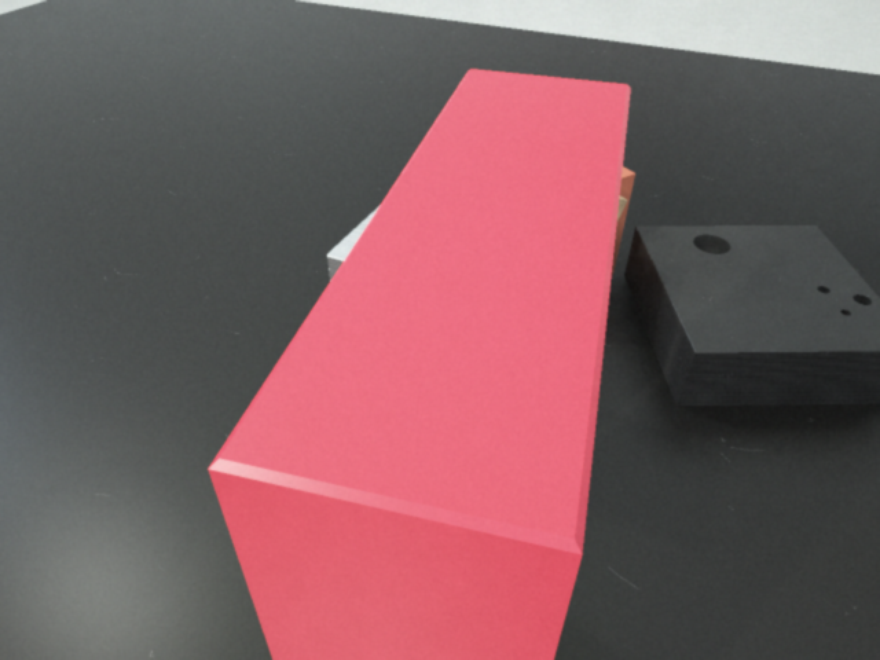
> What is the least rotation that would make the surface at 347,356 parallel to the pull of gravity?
90 degrees
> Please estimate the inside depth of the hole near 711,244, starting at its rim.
7 millimeters
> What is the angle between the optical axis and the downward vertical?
50 degrees
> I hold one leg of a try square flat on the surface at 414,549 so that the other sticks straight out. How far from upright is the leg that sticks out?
90 degrees
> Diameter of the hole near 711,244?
21 millimeters
